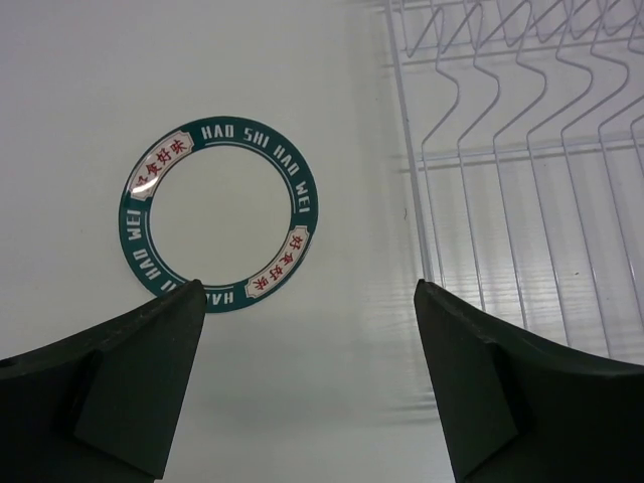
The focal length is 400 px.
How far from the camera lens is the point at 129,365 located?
0.093m

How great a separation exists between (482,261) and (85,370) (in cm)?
32.3

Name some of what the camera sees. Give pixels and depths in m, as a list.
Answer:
- blue-rimmed plate (221, 216): 0.362 m

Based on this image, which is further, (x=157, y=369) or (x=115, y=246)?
(x=115, y=246)

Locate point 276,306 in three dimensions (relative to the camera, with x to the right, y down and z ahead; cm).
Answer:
(-4.3, 5.6, 34.4)

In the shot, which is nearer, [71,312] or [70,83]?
[71,312]

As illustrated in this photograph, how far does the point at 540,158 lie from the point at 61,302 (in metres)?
0.456

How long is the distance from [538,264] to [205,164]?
314 millimetres

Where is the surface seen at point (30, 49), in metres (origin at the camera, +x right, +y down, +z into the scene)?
(-0.313, -0.204, 0.415)

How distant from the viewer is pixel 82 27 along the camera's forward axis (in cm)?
41.7

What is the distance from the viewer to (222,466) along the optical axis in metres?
0.321

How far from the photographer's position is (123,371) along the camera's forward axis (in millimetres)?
90

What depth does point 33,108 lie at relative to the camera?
0.400 m

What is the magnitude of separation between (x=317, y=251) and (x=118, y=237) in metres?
0.187

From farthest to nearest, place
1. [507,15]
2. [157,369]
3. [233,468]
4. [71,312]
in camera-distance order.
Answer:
1. [507,15]
2. [71,312]
3. [233,468]
4. [157,369]

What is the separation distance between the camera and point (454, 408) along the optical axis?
10.8 cm

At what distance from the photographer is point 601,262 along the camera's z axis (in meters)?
0.335

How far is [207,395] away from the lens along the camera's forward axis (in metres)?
0.333
